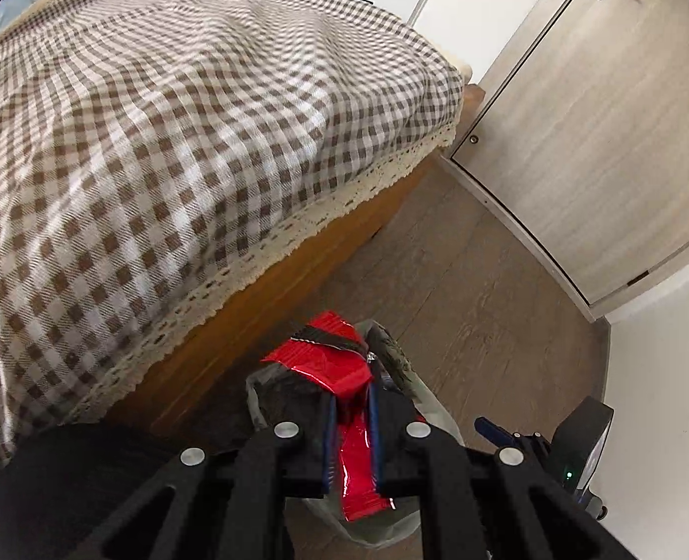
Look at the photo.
How far is the point at (197,72) to the point at (122,104)? (Unit: inches) Return JSON.
Answer:
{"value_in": 1.8}
Distance of the point at (197,72) from camera < 10 inches? Return JSON.
Answer:
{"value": true}
Could you estimate how far the point at (122,104) is from the camera? (Unit: inches) Return JSON.
Answer:
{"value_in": 4.2}
Give an estimate of the distance between the point at (508,204) and the point at (505,76). (Unit: inches) Return JSON.
Answer:
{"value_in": 17.7}
